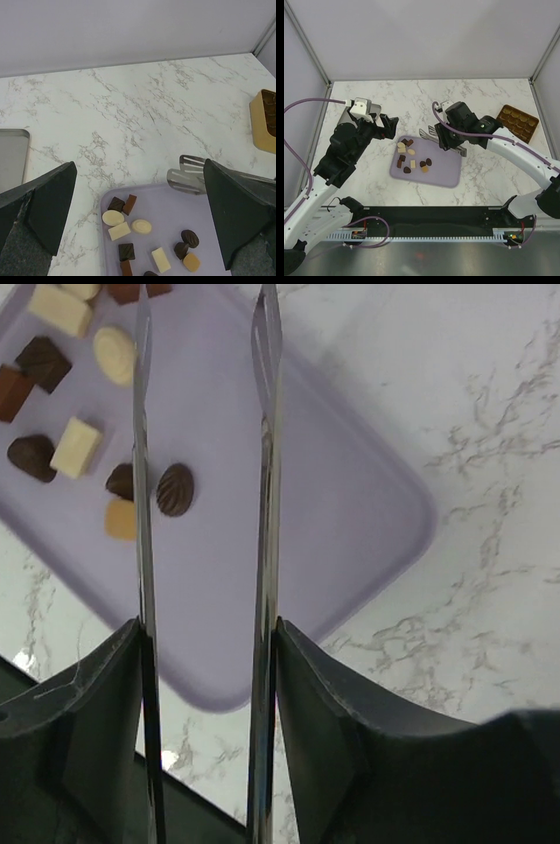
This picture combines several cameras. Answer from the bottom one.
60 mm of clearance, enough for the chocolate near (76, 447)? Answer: Yes.
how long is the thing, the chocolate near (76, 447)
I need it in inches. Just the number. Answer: 1.5
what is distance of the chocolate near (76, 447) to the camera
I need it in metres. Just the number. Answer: 0.302
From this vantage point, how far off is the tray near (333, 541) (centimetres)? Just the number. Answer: 30.5
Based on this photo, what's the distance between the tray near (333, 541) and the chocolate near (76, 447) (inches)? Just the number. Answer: 7.2
